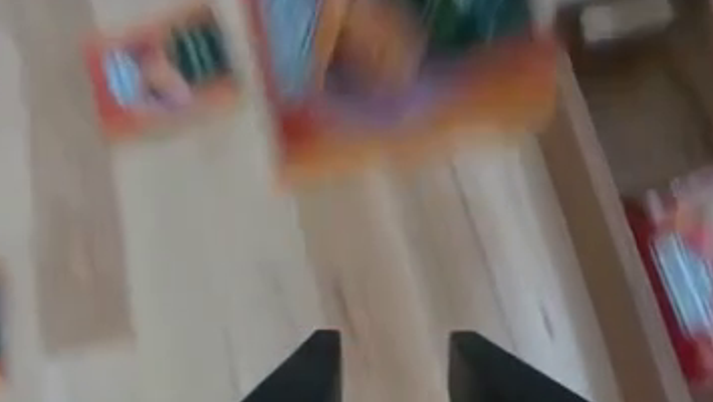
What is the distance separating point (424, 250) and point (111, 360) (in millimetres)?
152

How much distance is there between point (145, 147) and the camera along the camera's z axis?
0.334 meters

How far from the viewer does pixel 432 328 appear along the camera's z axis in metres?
0.284

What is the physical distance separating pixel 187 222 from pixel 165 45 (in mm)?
106

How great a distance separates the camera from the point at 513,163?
1.018 ft

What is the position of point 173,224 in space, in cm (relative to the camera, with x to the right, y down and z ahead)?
(-8.9, 1.1, 31.5)

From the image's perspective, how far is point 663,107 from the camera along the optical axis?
306 mm

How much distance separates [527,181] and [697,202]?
8.0cm

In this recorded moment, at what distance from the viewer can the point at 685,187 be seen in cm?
24.5

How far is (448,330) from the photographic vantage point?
0.283m

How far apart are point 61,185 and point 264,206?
0.356ft

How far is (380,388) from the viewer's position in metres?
0.276

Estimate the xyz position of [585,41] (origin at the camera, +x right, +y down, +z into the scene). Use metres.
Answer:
(0.099, -0.069, 0.290)

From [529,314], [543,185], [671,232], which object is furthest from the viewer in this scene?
[543,185]

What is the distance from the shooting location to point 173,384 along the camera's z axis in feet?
0.934

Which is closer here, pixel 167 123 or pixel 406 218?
pixel 406 218

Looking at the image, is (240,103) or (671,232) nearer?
(671,232)
